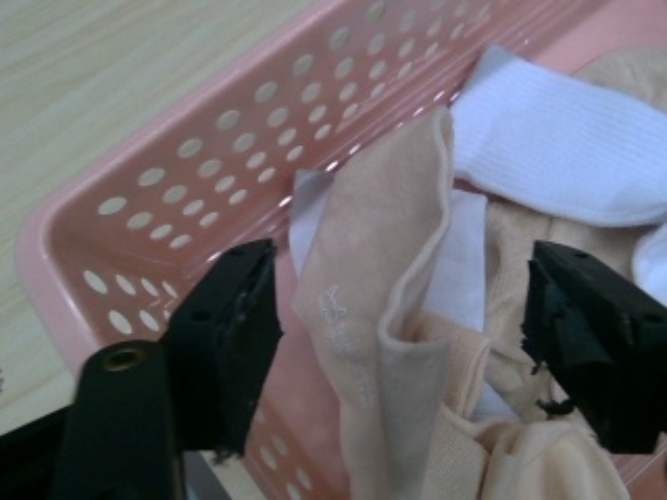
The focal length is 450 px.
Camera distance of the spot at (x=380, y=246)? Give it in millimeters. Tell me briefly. The spot at (x=380, y=246) sits 149 mm from the camera.
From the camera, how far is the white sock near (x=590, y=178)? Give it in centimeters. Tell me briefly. Relative to the camera, the white sock near (x=590, y=178) sits at a depth of 18 cm.
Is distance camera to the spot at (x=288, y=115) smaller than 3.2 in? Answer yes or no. No.
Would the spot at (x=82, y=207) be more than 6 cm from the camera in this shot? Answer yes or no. Yes.
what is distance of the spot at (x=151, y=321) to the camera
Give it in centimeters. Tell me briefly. From the viewpoint of this photo, the spot at (x=151, y=321) is 16 cm away.
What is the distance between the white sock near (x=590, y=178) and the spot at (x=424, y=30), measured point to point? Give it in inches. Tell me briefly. distance from the white sock near (x=590, y=178) to the spot at (x=424, y=30) is roughly 4 in
